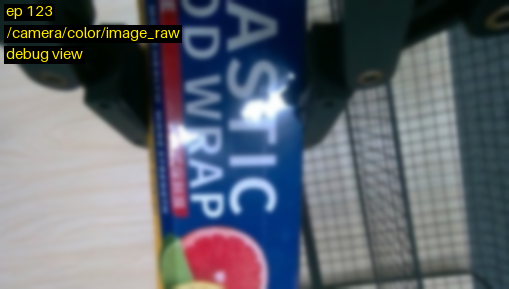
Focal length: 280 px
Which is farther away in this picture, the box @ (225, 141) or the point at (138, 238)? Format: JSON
{"estimate": "point at (138, 238)"}
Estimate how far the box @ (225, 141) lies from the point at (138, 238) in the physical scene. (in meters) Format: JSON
{"estimate_m": 0.352}
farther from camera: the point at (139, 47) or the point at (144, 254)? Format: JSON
{"estimate": "point at (144, 254)"}
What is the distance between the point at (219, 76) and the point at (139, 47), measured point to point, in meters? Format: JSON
{"estimate_m": 0.026}
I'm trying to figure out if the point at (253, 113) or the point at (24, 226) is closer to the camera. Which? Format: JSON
{"estimate": "point at (253, 113)"}
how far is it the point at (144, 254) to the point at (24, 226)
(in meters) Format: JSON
{"estimate_m": 0.182}
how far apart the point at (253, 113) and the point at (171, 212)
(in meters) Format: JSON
{"estimate_m": 0.039}
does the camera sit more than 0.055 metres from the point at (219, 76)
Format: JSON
{"estimate": true}
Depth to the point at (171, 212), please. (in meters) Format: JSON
{"estimate_m": 0.086}
